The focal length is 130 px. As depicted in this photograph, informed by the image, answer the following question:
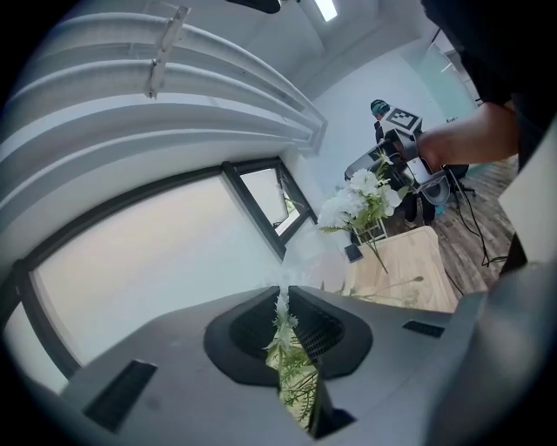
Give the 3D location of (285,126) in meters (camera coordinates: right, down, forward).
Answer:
(0.073, -1.136, 1.353)

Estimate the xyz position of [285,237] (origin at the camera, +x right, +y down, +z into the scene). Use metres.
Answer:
(0.060, 0.144, 1.279)

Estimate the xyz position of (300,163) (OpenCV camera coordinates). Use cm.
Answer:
(26.0, -74.0, 154.3)

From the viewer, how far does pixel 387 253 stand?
1.698 feet

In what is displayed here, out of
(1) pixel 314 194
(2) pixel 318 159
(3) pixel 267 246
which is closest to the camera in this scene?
(3) pixel 267 246

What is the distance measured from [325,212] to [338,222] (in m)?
0.03

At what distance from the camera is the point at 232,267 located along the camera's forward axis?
0.87m

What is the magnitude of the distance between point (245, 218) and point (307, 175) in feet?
3.16

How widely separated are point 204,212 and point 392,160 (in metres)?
0.99

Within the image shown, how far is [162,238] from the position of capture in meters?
0.61

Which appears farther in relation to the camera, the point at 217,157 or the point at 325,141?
the point at 325,141

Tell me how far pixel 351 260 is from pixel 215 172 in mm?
1138

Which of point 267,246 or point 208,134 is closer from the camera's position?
point 208,134

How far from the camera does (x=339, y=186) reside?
2.11 meters

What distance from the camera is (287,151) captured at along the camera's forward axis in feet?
5.07

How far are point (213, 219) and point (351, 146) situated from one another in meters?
2.19

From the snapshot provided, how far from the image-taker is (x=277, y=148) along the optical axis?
1.40m

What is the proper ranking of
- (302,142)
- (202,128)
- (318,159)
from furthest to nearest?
(318,159), (302,142), (202,128)

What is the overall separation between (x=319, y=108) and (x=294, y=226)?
2.06 metres

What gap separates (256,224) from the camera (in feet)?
3.69

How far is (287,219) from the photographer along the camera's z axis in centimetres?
186.2

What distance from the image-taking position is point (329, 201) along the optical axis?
23.9 cm

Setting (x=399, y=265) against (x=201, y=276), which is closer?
(x=399, y=265)
